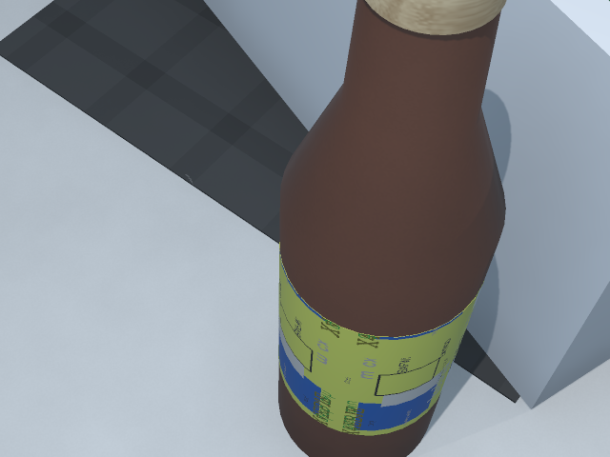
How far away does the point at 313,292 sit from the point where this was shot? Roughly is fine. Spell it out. ten inches
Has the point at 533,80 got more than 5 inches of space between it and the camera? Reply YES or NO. YES
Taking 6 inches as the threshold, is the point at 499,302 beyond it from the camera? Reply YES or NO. YES
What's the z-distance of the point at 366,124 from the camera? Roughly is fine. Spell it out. eight inches
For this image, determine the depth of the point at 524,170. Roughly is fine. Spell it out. twelve inches
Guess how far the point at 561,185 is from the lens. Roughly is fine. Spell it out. eleven inches
